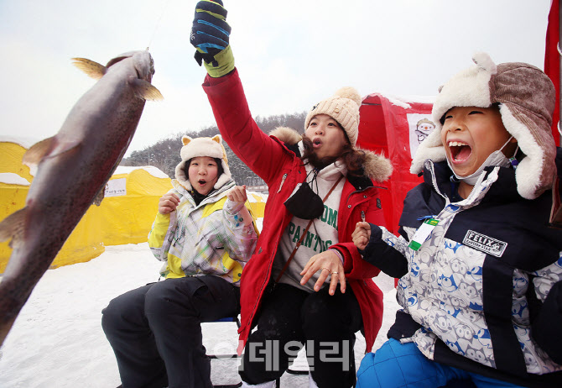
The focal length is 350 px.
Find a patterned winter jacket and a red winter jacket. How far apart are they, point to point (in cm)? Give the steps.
Patterned winter jacket: at (204, 236), depth ≈ 150.4 cm
Red winter jacket: at (276, 213), depth ≈ 132.1 cm
Offset in the image plane ≈ 33.3 cm
Depth offset = 150.4 − 132.1 = 18.3 cm
Straight-line distance = √(offset in the image plane² + depth offset²) = √(33.3² + 18.3²) = 38.0 cm
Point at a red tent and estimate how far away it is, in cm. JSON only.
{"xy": [394, 144], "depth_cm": 279.3}
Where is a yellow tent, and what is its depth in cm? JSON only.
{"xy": [132, 203], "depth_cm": 475.9}
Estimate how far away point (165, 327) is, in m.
1.257
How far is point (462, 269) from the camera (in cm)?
95.6
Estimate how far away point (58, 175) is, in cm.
64.2
